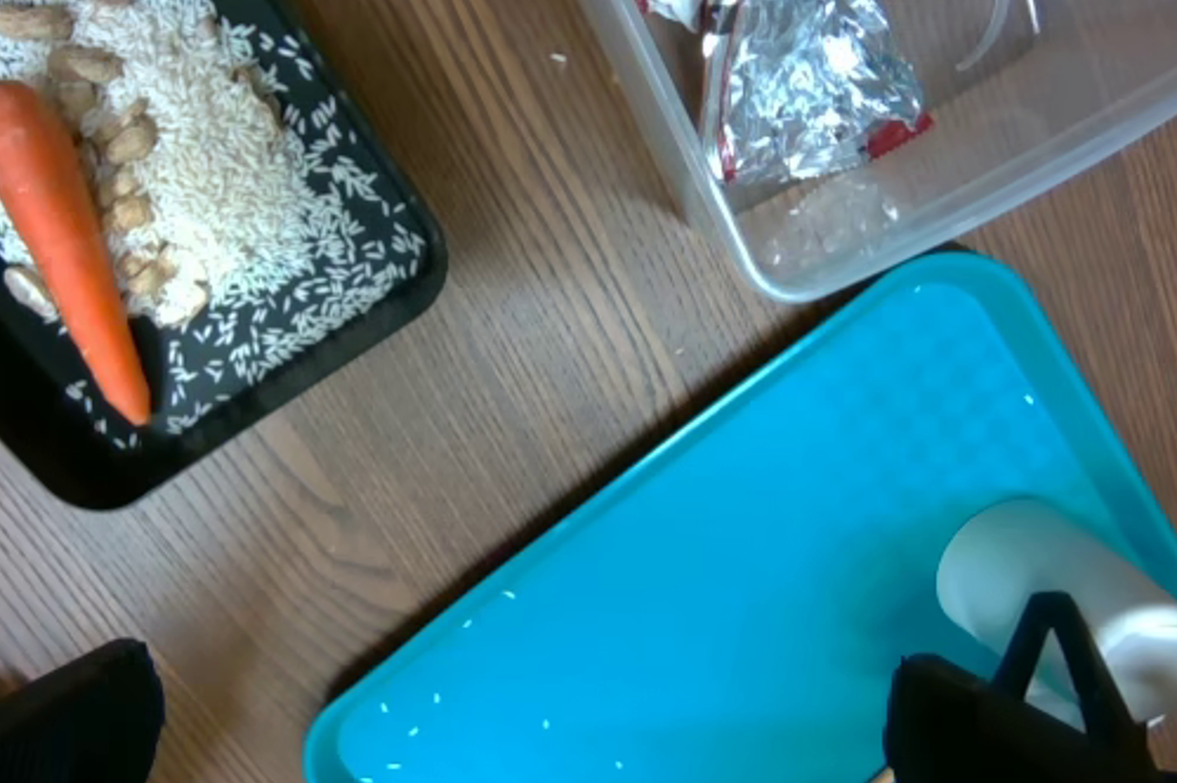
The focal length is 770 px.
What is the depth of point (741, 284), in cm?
33.7
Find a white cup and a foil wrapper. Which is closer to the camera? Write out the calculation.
White cup: at (1020, 553), depth ~ 35.4 cm
Foil wrapper: at (814, 88), depth ~ 28.4 cm
Depths: 28.4 < 35.4
Answer: foil wrapper
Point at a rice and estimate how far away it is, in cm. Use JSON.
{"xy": [244, 222], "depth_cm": 30.5}
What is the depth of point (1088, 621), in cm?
31.6
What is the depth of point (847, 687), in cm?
40.3
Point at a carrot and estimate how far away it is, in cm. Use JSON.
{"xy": [22, 142], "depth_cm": 26.1}
